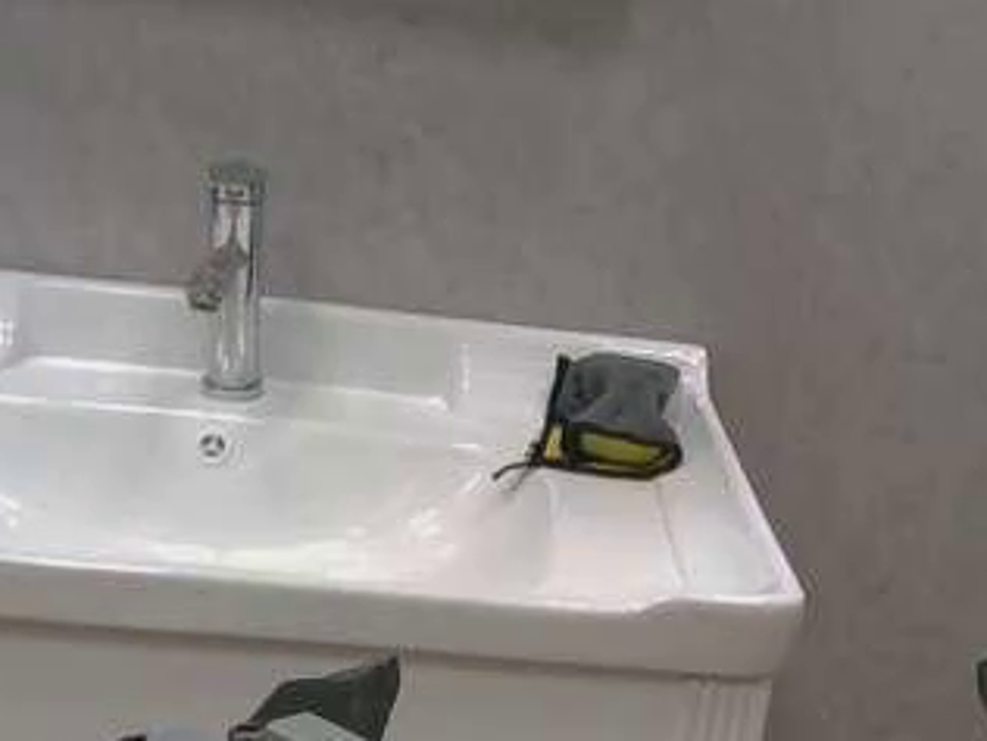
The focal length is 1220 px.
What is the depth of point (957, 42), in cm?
105.8
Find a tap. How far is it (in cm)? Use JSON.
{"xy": [226, 286], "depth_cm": 96.7}
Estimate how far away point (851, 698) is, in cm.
124.6
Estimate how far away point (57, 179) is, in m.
1.021
